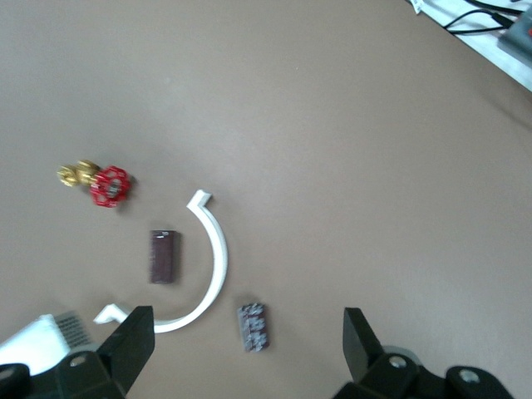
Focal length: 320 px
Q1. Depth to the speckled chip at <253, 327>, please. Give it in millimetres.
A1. 353 mm.

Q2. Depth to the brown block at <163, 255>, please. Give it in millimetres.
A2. 371 mm.

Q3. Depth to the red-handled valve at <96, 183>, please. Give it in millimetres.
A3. 357 mm.

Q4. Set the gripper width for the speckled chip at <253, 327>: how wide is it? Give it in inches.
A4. 1.2 in.

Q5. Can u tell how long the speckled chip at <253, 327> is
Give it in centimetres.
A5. 5.1 cm.

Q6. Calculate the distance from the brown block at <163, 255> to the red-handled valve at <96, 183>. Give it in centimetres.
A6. 10.9 cm.

